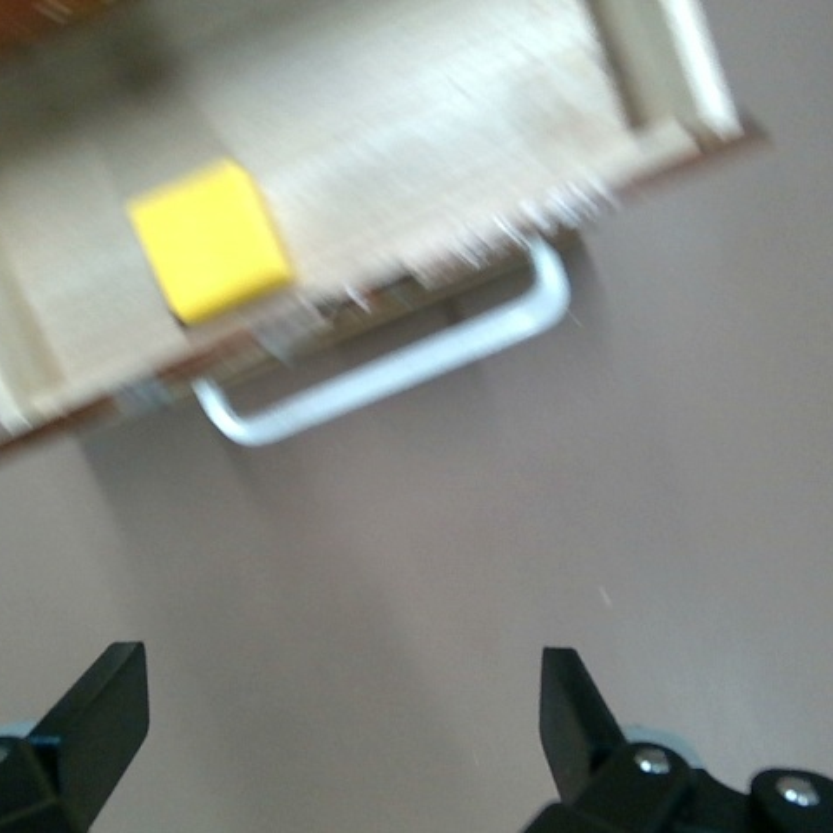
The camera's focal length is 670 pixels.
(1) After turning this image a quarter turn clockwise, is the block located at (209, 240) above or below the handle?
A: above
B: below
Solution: A
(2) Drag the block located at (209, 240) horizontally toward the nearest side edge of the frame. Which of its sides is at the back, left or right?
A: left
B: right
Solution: B
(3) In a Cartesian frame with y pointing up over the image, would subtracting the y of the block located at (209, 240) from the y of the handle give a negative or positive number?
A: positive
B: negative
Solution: B
